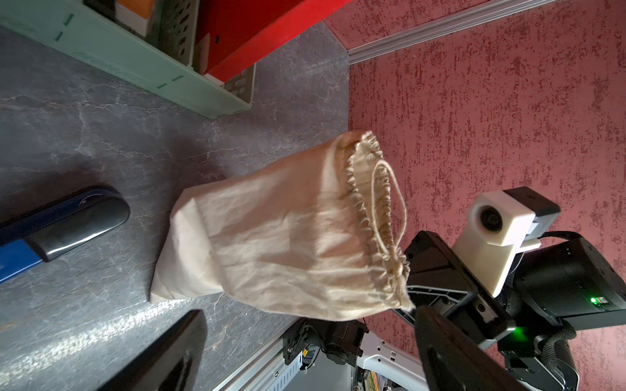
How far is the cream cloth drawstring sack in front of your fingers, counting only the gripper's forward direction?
~6.6cm
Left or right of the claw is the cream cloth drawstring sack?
left
